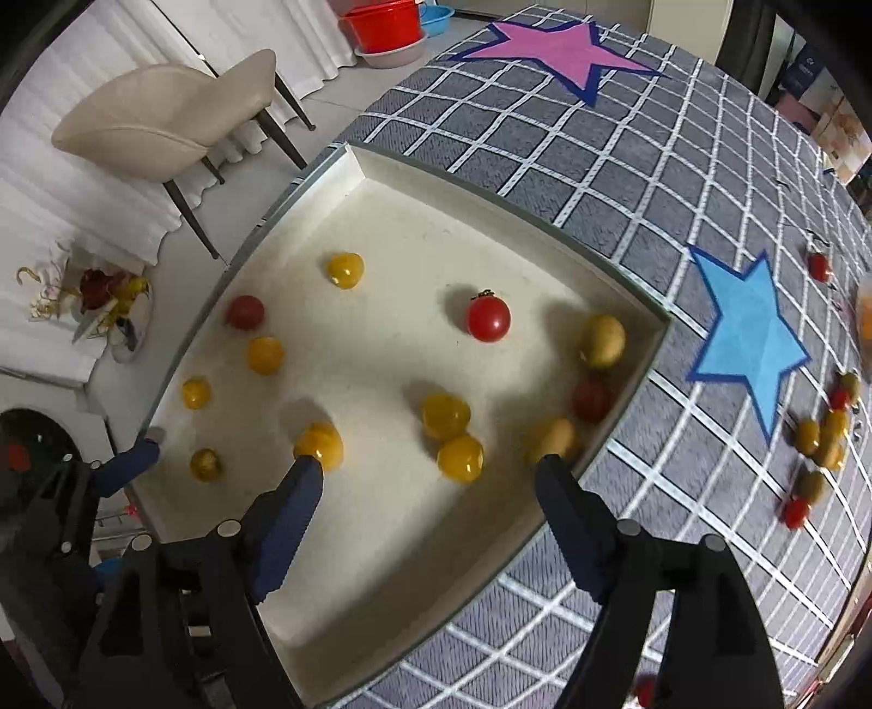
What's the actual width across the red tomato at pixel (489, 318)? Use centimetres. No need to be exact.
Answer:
2 cm
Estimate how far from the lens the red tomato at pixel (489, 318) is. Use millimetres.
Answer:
146 mm
